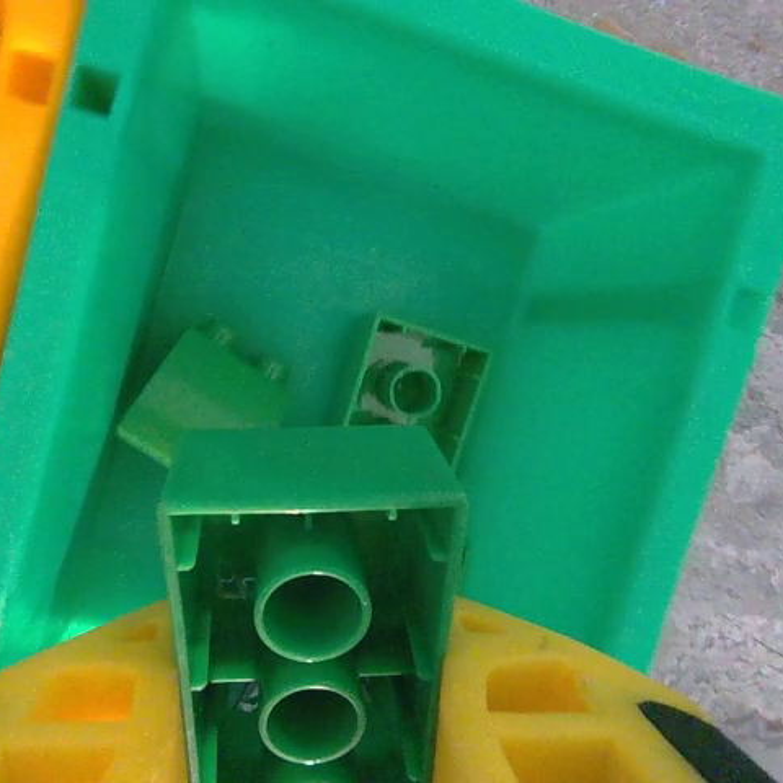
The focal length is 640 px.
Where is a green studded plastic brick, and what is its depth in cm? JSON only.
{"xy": [314, 542], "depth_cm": 7.5}
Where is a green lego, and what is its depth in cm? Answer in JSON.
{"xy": [204, 387], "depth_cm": 15.1}
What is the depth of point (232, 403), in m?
0.151
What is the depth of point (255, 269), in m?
0.173
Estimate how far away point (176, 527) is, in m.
0.069
